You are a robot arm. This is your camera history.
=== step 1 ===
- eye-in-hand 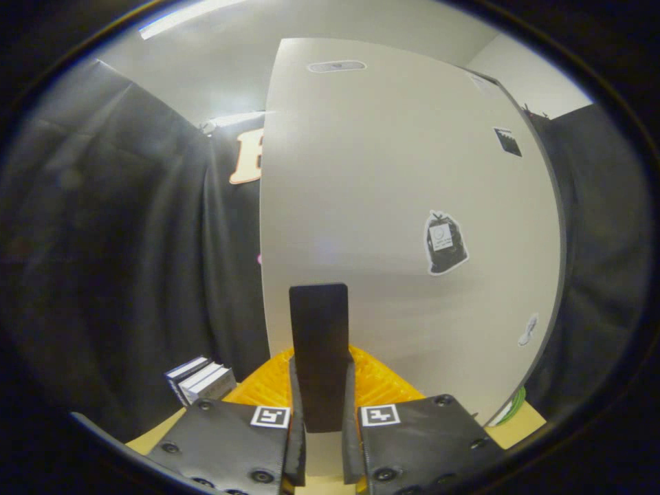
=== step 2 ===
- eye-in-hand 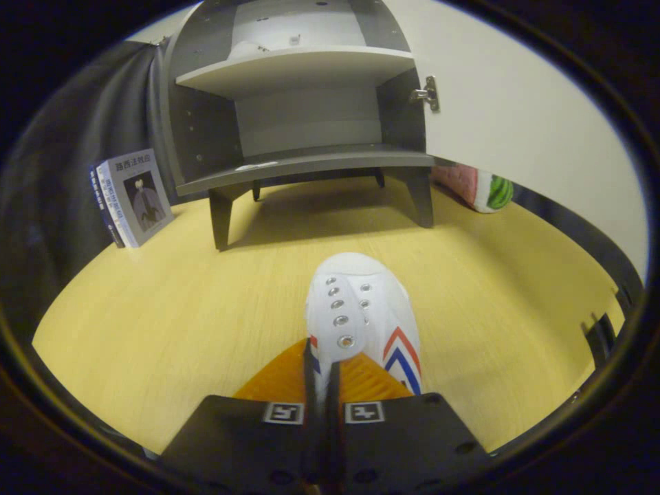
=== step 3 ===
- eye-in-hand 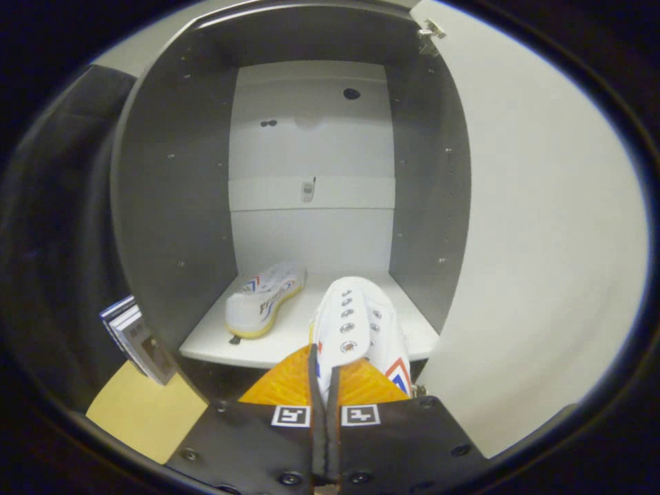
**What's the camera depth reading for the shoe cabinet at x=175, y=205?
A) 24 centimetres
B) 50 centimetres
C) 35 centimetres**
A

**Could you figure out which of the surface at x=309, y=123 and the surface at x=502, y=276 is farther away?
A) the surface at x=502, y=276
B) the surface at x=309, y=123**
B

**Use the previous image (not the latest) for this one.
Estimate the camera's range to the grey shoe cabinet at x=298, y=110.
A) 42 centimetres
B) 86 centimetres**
A

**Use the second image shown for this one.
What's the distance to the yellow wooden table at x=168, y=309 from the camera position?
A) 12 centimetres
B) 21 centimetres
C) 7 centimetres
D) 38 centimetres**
B

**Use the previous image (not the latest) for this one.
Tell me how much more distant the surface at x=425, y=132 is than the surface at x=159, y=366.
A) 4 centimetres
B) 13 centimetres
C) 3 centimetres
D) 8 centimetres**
B

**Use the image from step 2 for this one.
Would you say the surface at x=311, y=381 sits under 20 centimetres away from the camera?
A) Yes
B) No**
A

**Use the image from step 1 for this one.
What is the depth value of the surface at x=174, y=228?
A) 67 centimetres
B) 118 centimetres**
A

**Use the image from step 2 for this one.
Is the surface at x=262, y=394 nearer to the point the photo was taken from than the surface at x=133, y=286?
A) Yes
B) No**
A

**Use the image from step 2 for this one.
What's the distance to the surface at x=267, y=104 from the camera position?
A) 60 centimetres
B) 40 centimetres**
B

